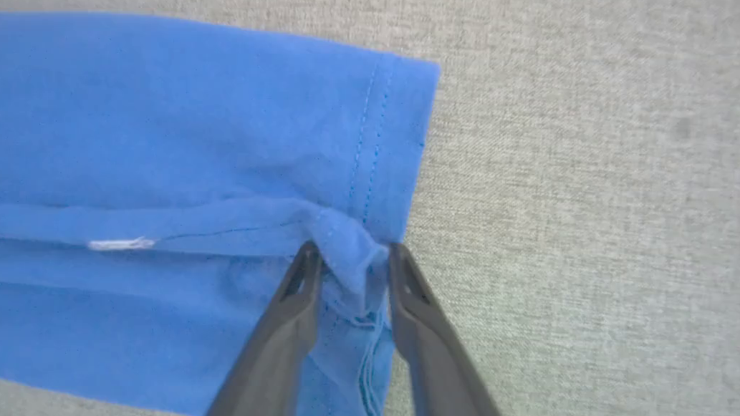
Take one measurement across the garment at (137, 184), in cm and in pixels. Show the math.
Real size ~ 13.3 cm
Opposite edges: (104, 399), (163, 17)
Size in pixels = sqrt((163 - 104)**2 + (399 - 17)**2) = 387 px
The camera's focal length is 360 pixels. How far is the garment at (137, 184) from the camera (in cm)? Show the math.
Depth = focal length * real size / size in pixels = 360 * 13.3 / 387 = 12.4 cm
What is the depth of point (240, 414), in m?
0.055
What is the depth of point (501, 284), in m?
0.114
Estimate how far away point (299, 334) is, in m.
0.073
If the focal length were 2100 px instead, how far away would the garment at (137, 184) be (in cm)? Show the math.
Depth = focal length * real size / size in pixels = 2100 * 13.3 / 387 = 72.2 cm
